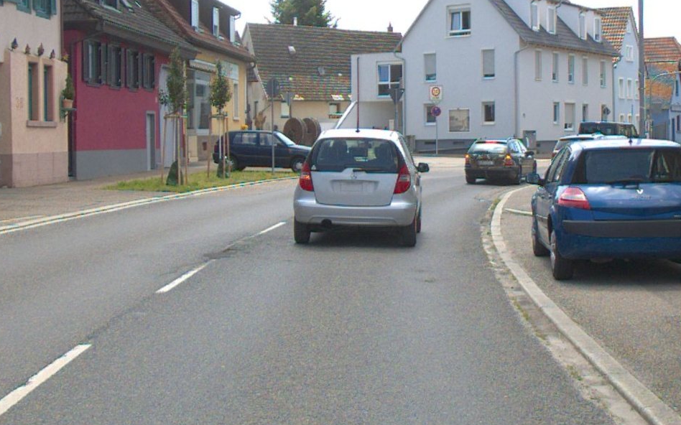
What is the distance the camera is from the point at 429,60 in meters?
72.9

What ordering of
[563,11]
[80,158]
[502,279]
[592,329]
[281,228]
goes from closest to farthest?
1. [592,329]
2. [502,279]
3. [281,228]
4. [80,158]
5. [563,11]

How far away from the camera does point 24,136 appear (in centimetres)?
2937

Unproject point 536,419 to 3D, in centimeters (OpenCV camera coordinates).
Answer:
(109, 110, 650)

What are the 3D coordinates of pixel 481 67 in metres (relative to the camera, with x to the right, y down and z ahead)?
(8.63, -8.42, 70.38)

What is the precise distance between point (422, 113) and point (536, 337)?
2549 inches

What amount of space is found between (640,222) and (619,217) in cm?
23

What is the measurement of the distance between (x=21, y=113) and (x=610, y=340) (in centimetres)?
2303

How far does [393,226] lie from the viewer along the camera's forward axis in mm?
15983

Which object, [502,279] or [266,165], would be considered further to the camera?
[266,165]

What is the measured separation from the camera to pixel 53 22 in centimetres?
3214

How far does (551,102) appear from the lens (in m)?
72.6

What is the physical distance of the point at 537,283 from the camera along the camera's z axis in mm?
12186

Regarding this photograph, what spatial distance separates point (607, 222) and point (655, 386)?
4.84 metres

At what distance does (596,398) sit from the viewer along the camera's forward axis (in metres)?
7.05

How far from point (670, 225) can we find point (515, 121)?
58.2 meters

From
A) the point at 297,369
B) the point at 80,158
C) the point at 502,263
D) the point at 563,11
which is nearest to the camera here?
the point at 297,369

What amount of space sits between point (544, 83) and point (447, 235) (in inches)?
2180

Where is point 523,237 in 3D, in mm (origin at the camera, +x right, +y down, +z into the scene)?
(2792, 367, 17672)

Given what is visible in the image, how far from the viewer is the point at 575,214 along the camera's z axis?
1204cm

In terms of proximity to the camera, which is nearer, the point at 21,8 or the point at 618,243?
the point at 618,243

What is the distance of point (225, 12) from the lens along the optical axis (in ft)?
182
